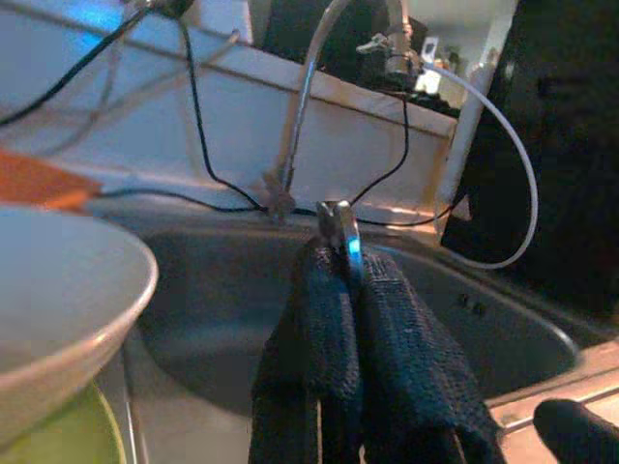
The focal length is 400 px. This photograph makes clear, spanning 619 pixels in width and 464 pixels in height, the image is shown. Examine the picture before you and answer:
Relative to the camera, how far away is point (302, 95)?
1.800ft

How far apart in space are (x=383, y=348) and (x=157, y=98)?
0.518 m

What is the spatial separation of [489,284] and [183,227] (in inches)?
17.18

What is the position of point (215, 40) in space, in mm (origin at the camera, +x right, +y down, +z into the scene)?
(-125, -243, 489)

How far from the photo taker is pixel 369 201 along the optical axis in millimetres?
745

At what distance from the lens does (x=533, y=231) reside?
51.2 cm

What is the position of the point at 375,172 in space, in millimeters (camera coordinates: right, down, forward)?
(114, -110, 721)

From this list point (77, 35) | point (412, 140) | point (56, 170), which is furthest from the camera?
point (412, 140)

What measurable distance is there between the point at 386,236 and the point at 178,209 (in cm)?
35.5

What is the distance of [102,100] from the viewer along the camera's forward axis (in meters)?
0.464

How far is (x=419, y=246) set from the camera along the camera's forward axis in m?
0.686

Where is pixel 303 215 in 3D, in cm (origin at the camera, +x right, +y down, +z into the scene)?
(-1.9, -2.9, 66.7)

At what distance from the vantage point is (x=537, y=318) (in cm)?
48.9

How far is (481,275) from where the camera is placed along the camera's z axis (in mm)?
597

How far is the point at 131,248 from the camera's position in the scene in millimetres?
190

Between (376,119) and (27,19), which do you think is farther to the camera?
(376,119)

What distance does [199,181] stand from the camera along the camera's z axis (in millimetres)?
565

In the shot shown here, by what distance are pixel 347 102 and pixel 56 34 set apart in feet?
1.291

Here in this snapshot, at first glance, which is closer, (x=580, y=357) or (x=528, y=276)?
(x=580, y=357)

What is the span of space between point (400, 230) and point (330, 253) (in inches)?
27.14

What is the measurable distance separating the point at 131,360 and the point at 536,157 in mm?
585

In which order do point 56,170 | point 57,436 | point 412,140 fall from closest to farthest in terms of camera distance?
point 57,436, point 56,170, point 412,140

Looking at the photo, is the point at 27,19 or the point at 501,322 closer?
the point at 27,19
